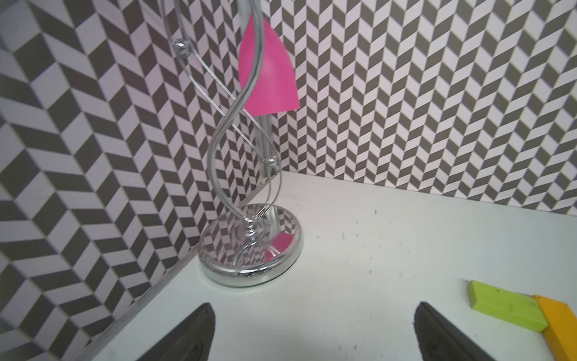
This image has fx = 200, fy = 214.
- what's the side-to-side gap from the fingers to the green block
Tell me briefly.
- Probably 0.218 meters to the right.
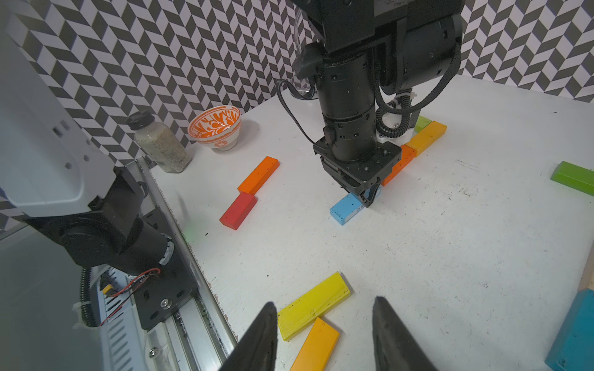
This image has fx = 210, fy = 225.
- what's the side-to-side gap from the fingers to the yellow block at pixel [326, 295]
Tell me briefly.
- Probably 0.016 meters to the right.
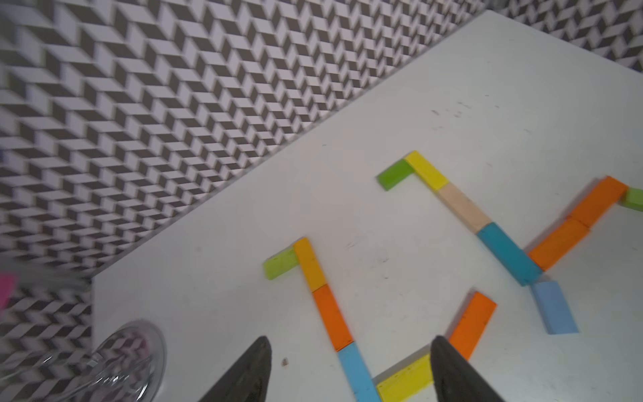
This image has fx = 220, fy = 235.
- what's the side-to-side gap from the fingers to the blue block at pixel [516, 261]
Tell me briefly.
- Probably 0.243 meters to the right.
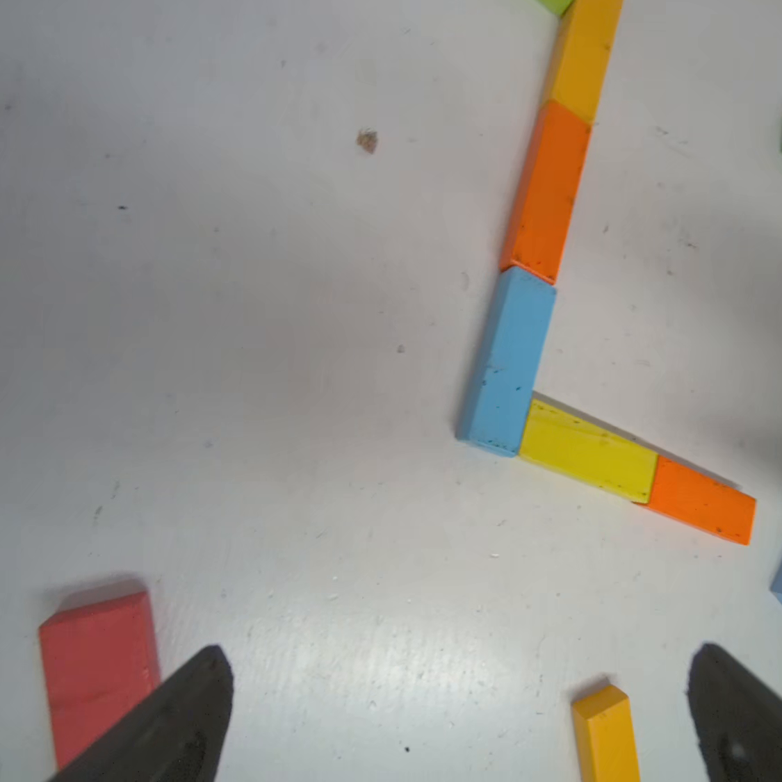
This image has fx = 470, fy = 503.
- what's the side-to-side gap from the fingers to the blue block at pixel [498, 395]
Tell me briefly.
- Probably 0.032 meters to the right.
